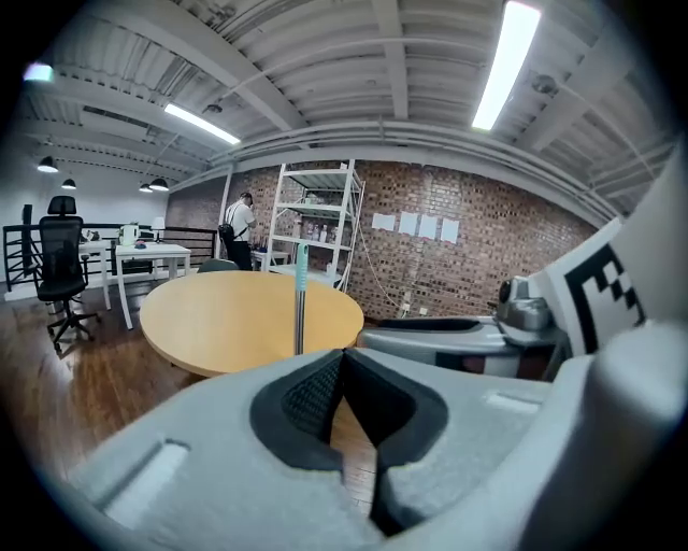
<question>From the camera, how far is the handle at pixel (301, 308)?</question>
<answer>~13.1 in</answer>
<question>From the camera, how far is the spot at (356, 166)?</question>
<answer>~87.3 in</answer>
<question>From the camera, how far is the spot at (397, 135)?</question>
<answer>~64.7 in</answer>
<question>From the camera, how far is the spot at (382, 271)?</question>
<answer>~89.2 in</answer>
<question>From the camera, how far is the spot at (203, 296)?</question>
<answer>~22.1 in</answer>
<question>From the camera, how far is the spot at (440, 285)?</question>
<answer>~79.9 in</answer>
